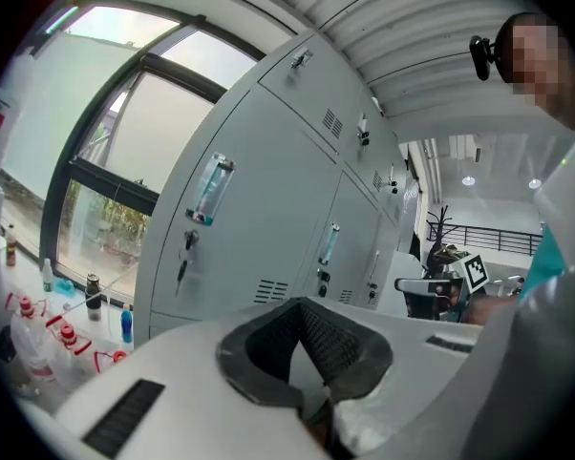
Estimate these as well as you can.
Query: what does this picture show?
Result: a robot gripper's view of some grey lockers next to a window, with someone partly in view at the right edge.
Query: Need the closer of the spot at 312,281 and the closed doors at 265,205 to the camera.
Result: That would be the closed doors at 265,205.
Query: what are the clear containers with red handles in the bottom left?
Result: they're large plastic bottles.
Query: How far is the spot at 372,100 from me, looking through this camera in cm?
Result: Close to 44.0 cm.
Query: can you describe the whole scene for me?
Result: it's a wide, fisheye view of a bright room with a row of grey metal lockers, some with keys hanging from the locks. there's a big window on the left with bottles lined up beneath it, and a dark gripper sticks into view at the bottom. a person is partly visible on the right, with their face pixelated.
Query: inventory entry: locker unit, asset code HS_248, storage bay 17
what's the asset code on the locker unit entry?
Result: it's HS_248
Query: Straight-line distance, the spot at 259,178 to the closed doors at 265,205 in cm?
Result: The distance is about 4.9 cm.
Query: What's the z-distance of the spot at 372,249 from the camera in cm?
Result: Close to 50.6 cm.
